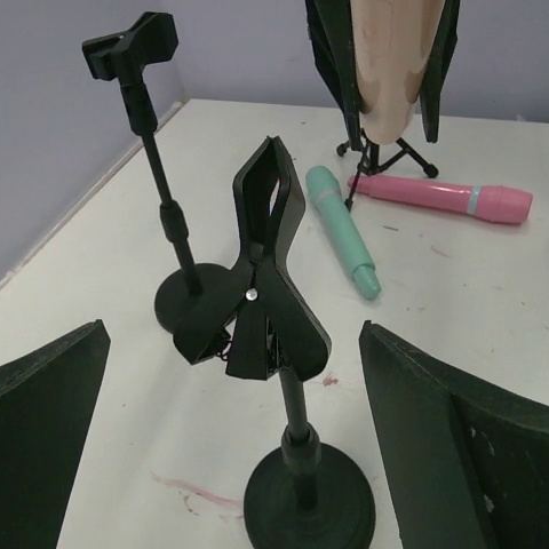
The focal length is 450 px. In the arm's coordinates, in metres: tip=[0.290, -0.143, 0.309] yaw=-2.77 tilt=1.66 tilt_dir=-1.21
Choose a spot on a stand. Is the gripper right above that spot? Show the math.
Stand: pixel (119, 56)
Going straight down, the gripper lands at: (232, 336)
Offset right in the image ≈ -0.088 m
Offset up in the image ≈ 0.253 m
Image right, in the arm's axes = (cos(yaw), sin(yaw)) = (cos(-2.77), sin(-2.77)) = (-0.932, -0.363)
Image up, in the arm's axes = (-sin(yaw), cos(yaw)) = (0.363, -0.932)
Move = offset right × image right + offset up × image up = -0.088 × (-0.932, -0.363) + 0.253 × (0.363, -0.932) = (0.174, -0.204) m
Target = tip + move = (0.290, -0.143) + (0.174, -0.204) = (0.464, -0.347) m
Distance to move = √(0.174² + (-0.204)²) = 0.268 m
Lined up (within 0.02 m)? 0.268 ≥ 0.02, so no
